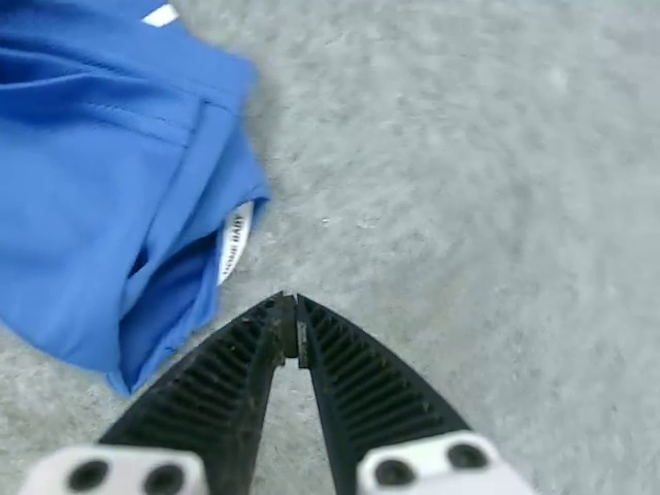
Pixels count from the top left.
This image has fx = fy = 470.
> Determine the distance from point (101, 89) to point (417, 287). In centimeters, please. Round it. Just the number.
16
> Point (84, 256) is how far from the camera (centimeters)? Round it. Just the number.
17
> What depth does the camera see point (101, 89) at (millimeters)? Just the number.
173
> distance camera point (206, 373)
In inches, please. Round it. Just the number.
4
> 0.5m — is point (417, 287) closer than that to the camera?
yes
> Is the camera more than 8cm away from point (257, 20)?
yes
